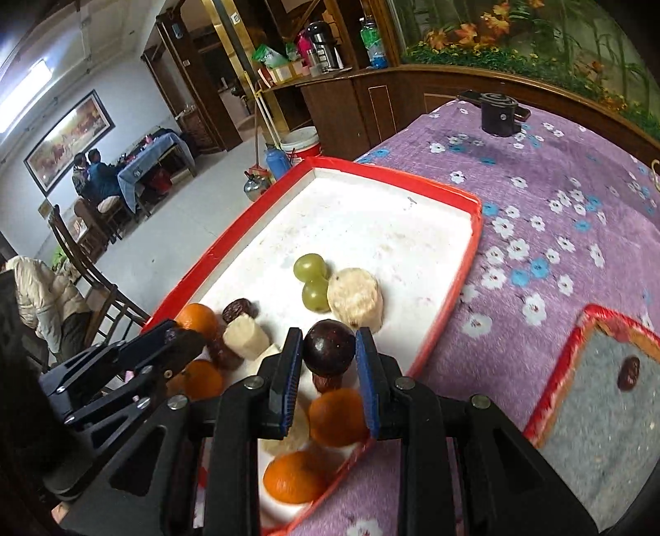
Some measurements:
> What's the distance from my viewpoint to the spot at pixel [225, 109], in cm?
Along the camera's viewing axis, the spot at pixel [225, 109] is 281.1 centimeters out.
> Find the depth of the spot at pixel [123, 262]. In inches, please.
Looking through the camera, the spot at pixel [123, 262] is about 84.9 inches away.
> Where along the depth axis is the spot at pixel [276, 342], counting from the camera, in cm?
The spot at pixel [276, 342] lies at roughly 18.0 centimeters from the camera.
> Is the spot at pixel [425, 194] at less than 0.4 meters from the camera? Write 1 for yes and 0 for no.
1
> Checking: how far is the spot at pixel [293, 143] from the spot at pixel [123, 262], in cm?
The Euclidean distance from the spot at pixel [293, 143] to the spot at pixel [123, 262] measures 223.7 centimeters.
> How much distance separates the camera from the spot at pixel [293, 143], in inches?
In camera coordinates, the spot at pixel [293, 143] has a depth of 63.9 inches.
